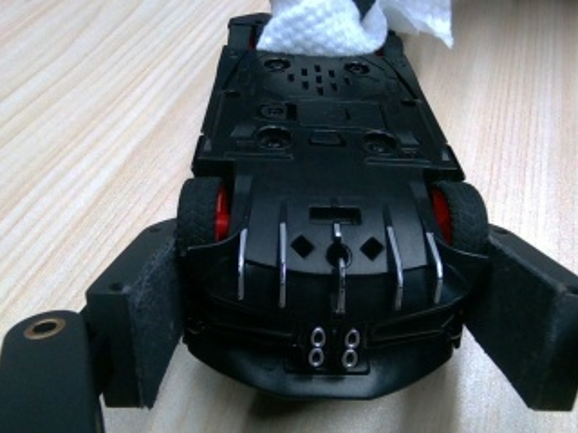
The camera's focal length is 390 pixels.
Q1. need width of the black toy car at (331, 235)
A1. Around 6.1 centimetres.

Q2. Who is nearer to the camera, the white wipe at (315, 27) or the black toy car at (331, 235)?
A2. The black toy car.

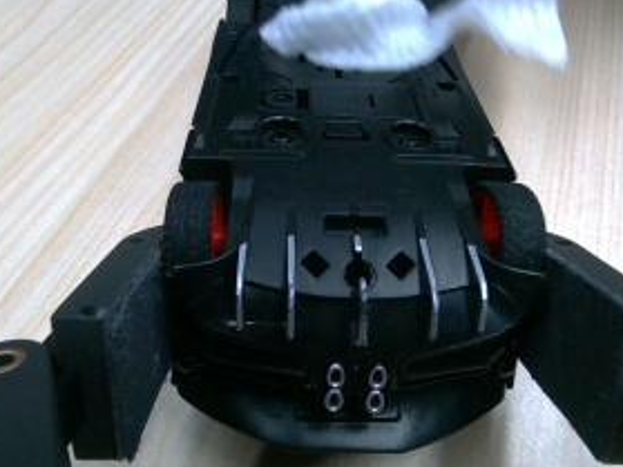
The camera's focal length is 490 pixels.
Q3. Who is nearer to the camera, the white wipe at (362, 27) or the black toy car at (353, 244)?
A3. The black toy car.

